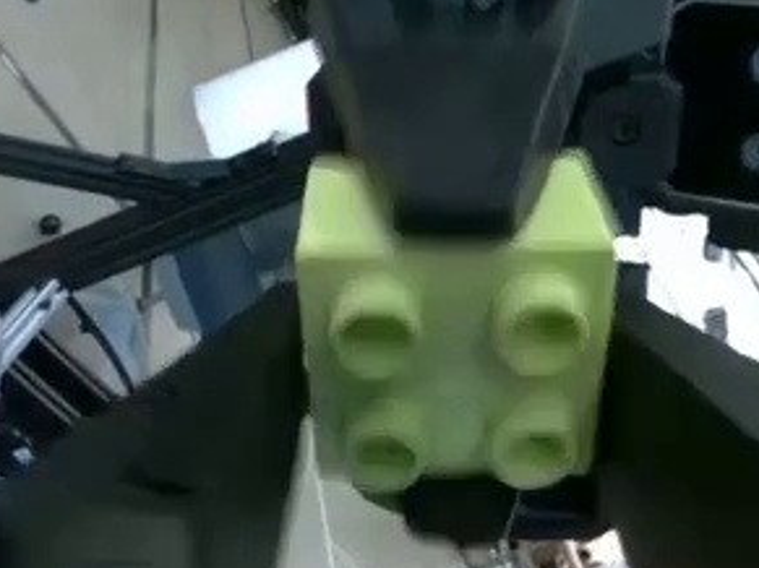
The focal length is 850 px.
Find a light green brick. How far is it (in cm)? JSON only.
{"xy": [457, 326], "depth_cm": 8.5}
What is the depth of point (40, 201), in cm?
226.8
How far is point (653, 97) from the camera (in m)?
0.167
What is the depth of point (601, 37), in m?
0.131
